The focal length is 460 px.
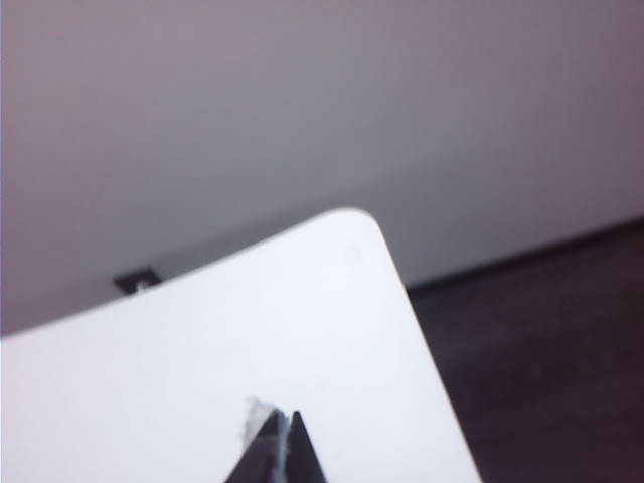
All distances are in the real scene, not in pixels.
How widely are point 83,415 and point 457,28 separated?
0.724 m

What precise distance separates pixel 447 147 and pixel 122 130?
585 mm

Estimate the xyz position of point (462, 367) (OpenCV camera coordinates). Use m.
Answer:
(0.364, 0.346, 1.242)

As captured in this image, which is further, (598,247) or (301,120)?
(598,247)

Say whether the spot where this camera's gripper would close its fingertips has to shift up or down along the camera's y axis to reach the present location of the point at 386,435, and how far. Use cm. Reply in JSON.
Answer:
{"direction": "down", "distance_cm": 11.2}

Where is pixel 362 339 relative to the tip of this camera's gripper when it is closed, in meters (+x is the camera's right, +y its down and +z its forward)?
(0.040, 0.053, 0.316)

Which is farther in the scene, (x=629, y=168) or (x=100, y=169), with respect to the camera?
(x=629, y=168)

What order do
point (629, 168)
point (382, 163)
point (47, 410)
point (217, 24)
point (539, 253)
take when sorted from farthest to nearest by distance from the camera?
point (539, 253) > point (629, 168) > point (382, 163) > point (217, 24) > point (47, 410)

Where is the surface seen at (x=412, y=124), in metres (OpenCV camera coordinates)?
(0.155, -0.212, 0.840)

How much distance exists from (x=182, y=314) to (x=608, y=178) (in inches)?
39.97

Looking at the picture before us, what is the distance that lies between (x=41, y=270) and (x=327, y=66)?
2.256ft

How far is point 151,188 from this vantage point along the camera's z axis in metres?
0.829

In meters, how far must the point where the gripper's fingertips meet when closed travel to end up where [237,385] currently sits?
0.343

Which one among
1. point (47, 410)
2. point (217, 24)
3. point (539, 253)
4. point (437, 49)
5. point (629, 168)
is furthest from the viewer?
point (539, 253)

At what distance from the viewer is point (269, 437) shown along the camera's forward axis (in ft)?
0.281

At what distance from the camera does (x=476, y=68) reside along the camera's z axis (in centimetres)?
78.3

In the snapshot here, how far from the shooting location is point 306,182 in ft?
2.917

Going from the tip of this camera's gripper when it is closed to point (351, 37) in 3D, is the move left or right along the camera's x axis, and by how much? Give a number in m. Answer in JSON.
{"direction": "right", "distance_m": 0.045}

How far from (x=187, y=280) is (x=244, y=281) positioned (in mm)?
74

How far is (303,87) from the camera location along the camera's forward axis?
742 millimetres

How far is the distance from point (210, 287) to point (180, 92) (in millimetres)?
357

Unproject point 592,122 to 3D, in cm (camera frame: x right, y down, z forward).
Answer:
(52.7, -23.5, 91.7)

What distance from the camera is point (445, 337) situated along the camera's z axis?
1310mm

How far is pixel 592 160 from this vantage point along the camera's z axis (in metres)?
1.007

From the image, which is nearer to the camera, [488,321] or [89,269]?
[89,269]

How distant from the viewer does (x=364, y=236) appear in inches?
19.55

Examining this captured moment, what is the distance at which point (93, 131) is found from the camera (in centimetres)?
72.7
